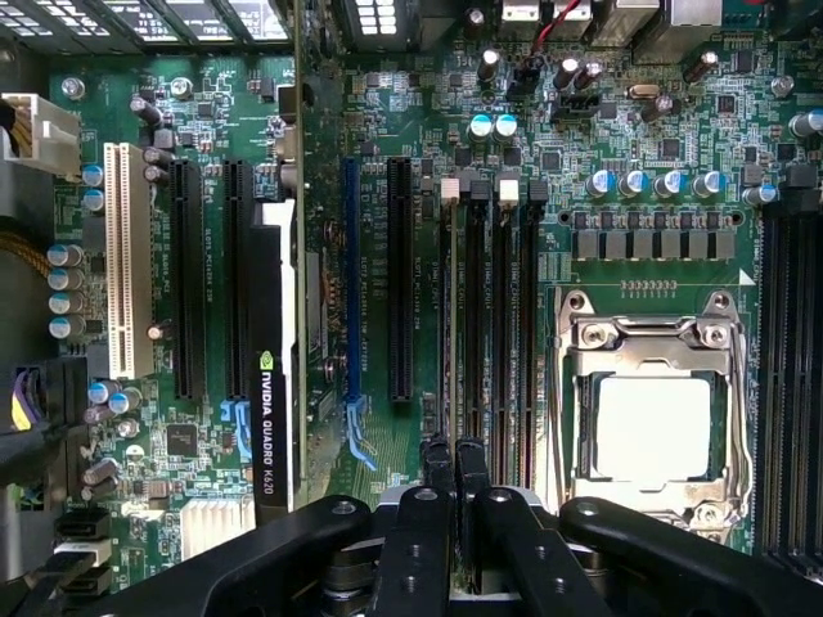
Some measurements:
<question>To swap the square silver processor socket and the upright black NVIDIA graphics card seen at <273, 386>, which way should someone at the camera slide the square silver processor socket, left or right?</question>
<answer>left</answer>
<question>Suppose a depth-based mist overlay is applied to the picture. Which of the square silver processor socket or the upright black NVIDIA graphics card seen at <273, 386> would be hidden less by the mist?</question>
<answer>the upright black NVIDIA graphics card</answer>
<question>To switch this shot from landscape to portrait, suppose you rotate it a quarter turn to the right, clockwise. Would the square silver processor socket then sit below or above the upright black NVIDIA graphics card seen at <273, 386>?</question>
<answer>below</answer>
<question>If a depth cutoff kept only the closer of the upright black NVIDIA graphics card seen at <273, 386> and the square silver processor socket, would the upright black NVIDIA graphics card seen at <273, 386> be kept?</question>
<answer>yes</answer>
